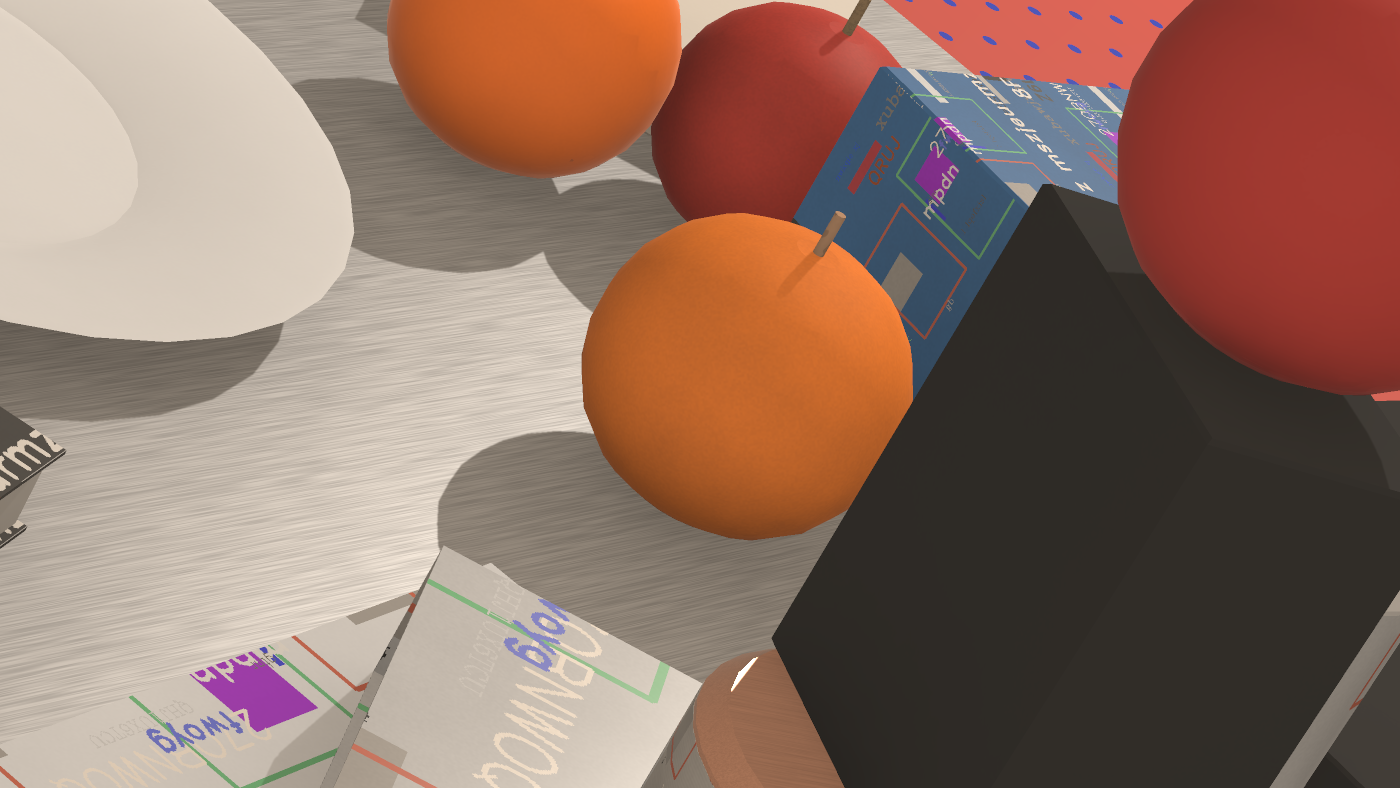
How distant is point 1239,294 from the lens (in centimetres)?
74.9

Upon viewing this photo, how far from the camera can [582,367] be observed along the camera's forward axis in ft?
3.557

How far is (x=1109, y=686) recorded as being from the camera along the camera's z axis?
30.24 inches

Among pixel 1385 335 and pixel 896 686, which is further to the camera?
pixel 896 686

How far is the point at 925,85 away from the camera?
1.146 metres

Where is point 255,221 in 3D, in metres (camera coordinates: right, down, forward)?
(-0.094, -0.037, 1.089)

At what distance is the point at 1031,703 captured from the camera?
76.9 cm

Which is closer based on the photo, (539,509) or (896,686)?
(896,686)

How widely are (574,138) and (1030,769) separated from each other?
1.384 feet

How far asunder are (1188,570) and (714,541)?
34.2 cm

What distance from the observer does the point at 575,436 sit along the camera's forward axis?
1104mm

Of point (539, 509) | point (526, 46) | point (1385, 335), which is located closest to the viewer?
point (1385, 335)

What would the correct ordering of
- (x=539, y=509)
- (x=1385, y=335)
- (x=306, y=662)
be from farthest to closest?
(x=539, y=509)
(x=306, y=662)
(x=1385, y=335)

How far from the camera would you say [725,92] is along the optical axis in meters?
1.191

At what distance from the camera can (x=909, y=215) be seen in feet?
3.733

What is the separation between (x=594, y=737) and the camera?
859mm

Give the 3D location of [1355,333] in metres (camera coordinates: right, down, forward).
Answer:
(0.095, -0.009, 0.747)

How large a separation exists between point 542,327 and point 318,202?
0.064 metres

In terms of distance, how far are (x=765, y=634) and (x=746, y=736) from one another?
0.261m

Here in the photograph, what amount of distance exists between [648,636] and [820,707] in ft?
0.743

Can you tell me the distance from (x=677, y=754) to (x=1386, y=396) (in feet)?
1.877

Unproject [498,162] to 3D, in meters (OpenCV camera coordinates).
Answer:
(-0.046, -0.053, 1.180)

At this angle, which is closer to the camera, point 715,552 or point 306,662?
point 306,662
